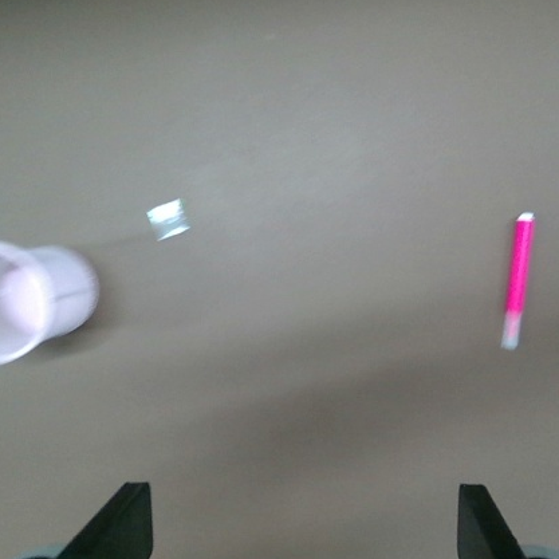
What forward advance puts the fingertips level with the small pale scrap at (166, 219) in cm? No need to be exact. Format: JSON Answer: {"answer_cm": 32}
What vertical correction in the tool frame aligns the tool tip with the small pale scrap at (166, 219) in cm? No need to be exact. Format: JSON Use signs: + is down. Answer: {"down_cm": -11}
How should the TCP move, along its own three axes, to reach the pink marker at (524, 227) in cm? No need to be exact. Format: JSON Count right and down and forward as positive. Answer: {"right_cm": 19, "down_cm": -10, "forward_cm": 35}
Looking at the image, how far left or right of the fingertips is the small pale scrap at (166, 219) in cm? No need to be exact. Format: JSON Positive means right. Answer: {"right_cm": -15}
